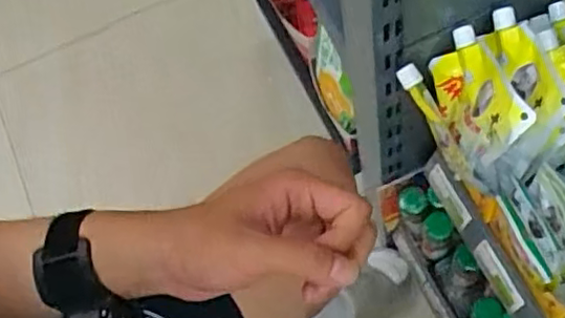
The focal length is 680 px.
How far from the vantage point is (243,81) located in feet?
5.005

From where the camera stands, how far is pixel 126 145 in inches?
65.77

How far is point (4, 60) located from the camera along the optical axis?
63.25 inches

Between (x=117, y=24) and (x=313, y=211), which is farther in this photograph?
(x=117, y=24)

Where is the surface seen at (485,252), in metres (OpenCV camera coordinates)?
(0.242, 0.111, 0.784)

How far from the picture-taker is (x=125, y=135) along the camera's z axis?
5.432 feet

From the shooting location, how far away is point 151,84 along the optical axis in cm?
158.6

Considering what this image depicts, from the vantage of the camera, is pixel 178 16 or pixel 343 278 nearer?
pixel 343 278

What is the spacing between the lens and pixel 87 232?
41.4 cm

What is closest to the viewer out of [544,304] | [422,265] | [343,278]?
[343,278]

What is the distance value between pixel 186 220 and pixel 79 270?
7.3 centimetres

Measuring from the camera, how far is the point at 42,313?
430 millimetres

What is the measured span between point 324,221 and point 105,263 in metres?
0.131

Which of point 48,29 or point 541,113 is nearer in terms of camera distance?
point 541,113

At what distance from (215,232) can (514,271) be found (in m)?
0.484

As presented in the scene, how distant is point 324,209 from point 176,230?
85mm

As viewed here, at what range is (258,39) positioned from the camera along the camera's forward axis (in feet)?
4.750

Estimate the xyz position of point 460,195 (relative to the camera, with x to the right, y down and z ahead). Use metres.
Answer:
(0.223, 0.046, 0.825)

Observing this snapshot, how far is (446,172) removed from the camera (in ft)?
2.696

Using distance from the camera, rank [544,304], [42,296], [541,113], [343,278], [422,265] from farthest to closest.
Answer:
[422,265] → [544,304] → [541,113] → [42,296] → [343,278]

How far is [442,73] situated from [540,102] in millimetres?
111

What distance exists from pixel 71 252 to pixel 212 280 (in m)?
0.095

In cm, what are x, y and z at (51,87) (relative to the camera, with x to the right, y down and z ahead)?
(-52.4, -16.4, 162.2)
